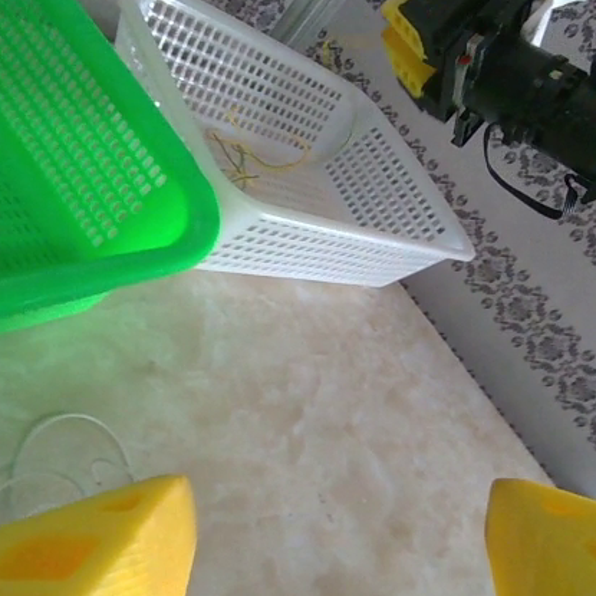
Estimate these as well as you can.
Q: Say how far the tool tip is from the white basket at (x=348, y=236). No need to be exact.
A: Approx. 13 inches.
Q: Say the move that gets the fingers lined up with the green plastic basket at (x=16, y=108). No need to be exact.
A: Left 8 inches, then up 1 inch.
Q: tcp to the green plastic basket at (x=16, y=108) along the approach axis, how far
No need to be exact.
A: Approx. 13 inches.
